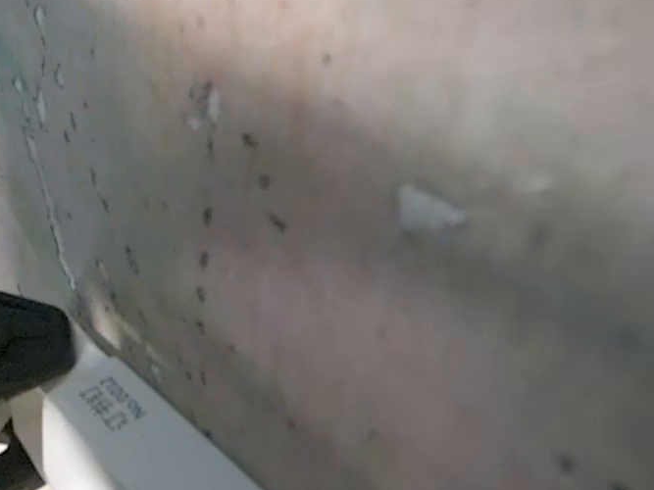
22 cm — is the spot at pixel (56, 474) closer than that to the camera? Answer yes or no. yes
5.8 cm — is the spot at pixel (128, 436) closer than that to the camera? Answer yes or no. no
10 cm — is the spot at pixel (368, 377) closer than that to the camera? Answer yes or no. yes
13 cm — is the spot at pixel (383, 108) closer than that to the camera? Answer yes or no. yes
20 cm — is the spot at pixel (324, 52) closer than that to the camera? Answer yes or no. yes
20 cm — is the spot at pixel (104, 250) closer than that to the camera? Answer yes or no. yes
